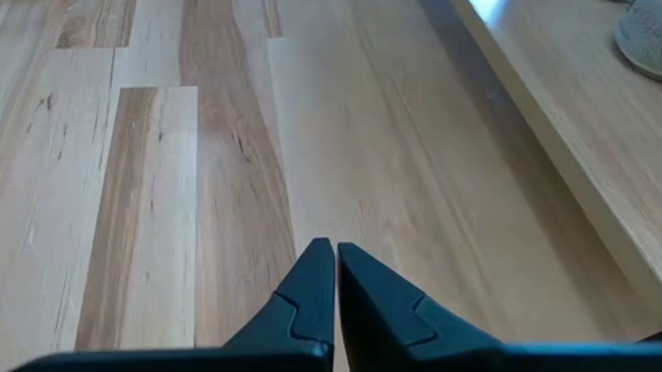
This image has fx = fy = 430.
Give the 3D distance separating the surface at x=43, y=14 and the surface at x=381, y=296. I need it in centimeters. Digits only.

31.5

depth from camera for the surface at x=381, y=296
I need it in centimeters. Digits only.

7.4

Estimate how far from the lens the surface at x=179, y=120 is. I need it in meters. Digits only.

0.232

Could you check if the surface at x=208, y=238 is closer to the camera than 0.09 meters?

no

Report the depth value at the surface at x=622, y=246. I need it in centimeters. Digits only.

16.9

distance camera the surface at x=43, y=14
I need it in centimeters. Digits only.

27.5

